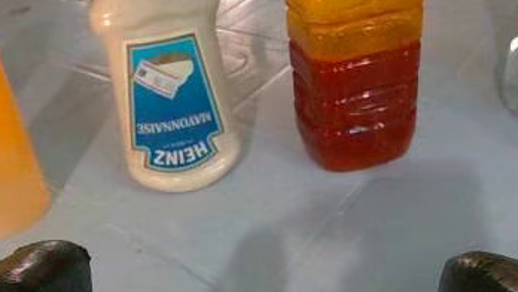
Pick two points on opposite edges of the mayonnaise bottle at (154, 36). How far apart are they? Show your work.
Physical span ≈ 5.0 cm
Endpoints: (105, 44), (214, 27)
Apparent span = sqrt((214 - 105)^2 + (44 - 27)^2) = 110 px
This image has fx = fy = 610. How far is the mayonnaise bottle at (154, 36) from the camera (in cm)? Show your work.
Distance from the camera = focal length * physical span / apparent span = 610 * 5.0 / 110 = 27.7 cm
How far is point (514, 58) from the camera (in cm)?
32.1
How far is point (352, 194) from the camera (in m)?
0.29
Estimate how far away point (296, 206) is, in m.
0.29
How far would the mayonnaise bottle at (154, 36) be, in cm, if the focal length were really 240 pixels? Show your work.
Distance from the camera = focal length * physical span / apparent span = 240 * 5.0 / 110 = 10.9 cm
